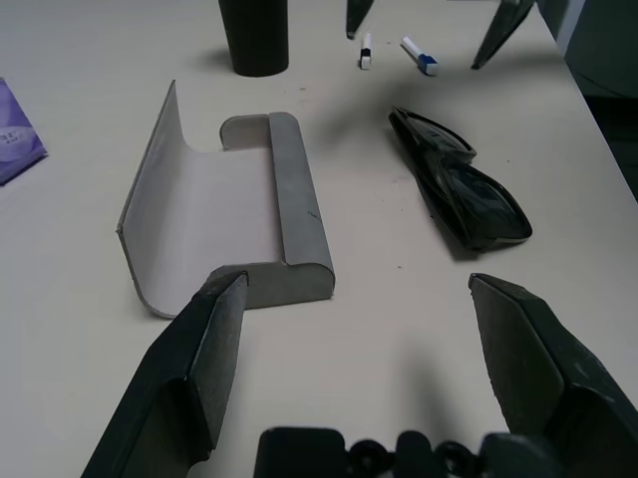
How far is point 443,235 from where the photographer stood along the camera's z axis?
8.30 inches

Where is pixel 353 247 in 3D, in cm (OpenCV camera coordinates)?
(1.8, 0.3, 20.6)

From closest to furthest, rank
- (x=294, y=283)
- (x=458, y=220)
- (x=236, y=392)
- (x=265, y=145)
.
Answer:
1. (x=236, y=392)
2. (x=294, y=283)
3. (x=458, y=220)
4. (x=265, y=145)

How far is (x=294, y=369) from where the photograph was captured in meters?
0.155

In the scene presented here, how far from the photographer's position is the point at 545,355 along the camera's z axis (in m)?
0.077

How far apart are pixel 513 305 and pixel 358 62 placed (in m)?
0.390

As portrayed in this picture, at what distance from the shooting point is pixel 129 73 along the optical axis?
1.384 ft

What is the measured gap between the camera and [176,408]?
7.7 cm

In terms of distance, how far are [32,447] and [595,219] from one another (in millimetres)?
278

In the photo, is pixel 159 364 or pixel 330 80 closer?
pixel 159 364

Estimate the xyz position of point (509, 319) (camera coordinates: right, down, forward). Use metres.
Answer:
(0.046, 0.019, 0.093)

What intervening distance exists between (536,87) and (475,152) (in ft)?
0.515

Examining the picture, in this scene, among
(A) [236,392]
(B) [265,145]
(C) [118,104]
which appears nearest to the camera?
(A) [236,392]

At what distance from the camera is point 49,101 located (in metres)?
0.370

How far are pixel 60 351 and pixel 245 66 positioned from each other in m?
0.320

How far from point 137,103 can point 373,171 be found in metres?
0.242

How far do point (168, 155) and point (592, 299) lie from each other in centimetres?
23.2

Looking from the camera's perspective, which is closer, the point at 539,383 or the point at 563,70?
the point at 539,383

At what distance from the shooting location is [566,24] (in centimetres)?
119.3

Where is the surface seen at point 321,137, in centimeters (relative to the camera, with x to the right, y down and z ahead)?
(0.2, -7.8, 29.6)

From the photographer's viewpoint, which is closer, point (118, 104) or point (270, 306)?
point (270, 306)

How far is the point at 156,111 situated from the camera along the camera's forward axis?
0.345m

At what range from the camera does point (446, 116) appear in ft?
1.038
